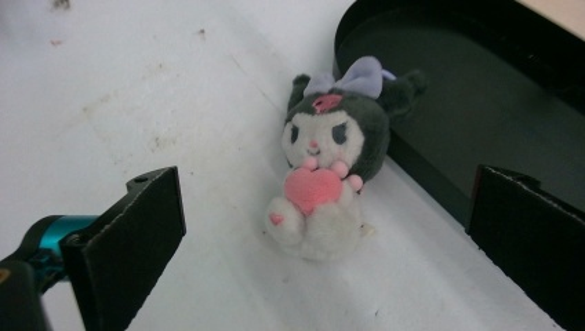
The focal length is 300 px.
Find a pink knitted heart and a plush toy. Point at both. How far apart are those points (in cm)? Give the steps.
Pink knitted heart: at (313, 188), depth: about 15.1 cm
Plush toy: at (342, 111), depth: about 16.5 cm
Gap across the image: about 4.5 cm
Depth gap = 16.5 - 15.1 = 1.4 cm
Distance = sqrt(gap across the image^2 + depth gap^2) = sqrt(4.5^2 + 1.4^2) = 4.7 cm
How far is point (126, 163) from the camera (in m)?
0.221
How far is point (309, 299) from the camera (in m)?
0.179
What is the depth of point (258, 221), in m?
0.200
